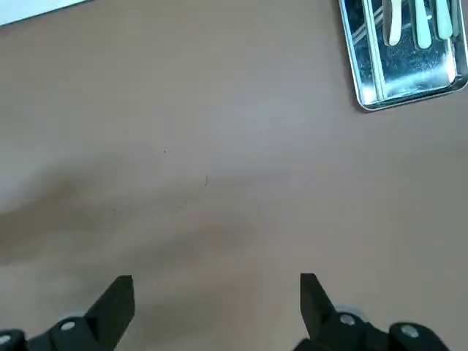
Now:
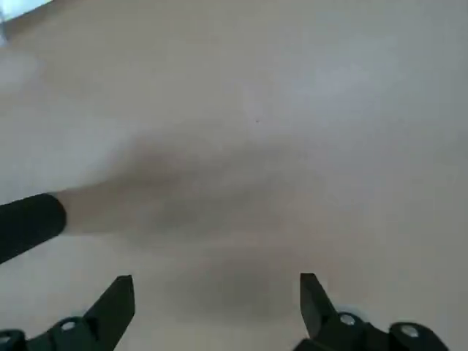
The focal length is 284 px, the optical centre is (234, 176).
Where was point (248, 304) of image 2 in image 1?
[158, 323]
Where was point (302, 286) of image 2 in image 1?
on the gripper
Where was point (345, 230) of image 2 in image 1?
[239, 246]
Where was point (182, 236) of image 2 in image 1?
[93, 261]
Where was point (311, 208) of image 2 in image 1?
[210, 228]
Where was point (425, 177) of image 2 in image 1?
[298, 197]
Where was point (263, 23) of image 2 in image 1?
[162, 71]
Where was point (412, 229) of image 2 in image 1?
[291, 241]
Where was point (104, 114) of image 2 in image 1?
[14, 145]
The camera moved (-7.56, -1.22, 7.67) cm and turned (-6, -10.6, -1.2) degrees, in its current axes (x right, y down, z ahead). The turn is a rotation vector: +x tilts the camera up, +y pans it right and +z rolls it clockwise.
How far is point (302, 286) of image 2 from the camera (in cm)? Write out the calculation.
Same point in image 1: it moves with the camera, so can't triangulate
Depth ~ 15.0 cm
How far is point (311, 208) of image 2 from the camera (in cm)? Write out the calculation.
Same point in image 1: (210, 228)
Lens distortion: small
Corrected for the turn = (210, 228) rotated by (6, 10.6, 1.2) degrees = (262, 198)
Shift in x = 262 - 311 = -49 px
Pixels from centre = 262 - 234 = 28 px
Depth = (focal length * move right - pixels from centre * move ahead) / shift = (284 * (-7.56) - 28 * 7.67) / (-49) = (-2147.04 - 214.76) / (-49) = -2361.8 / (-49) = 48.2 cm
